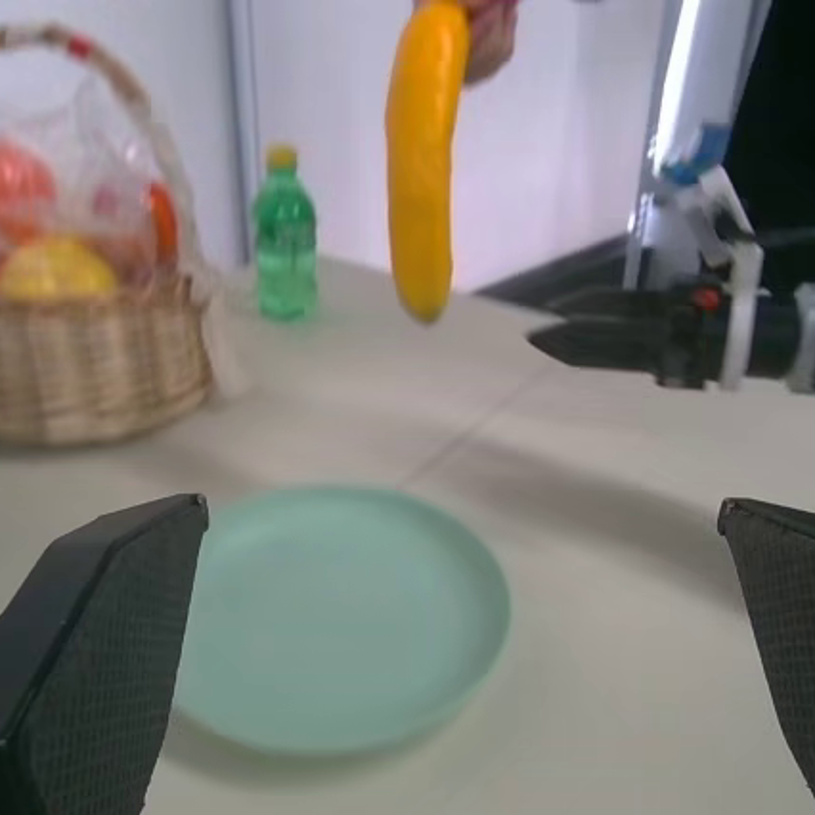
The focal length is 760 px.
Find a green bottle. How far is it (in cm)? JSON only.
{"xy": [284, 211], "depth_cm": 68.0}
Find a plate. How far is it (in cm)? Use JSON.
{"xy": [351, 616], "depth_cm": 39.6}
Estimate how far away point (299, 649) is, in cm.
37.4
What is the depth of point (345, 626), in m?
0.389
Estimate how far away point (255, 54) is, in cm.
99.0
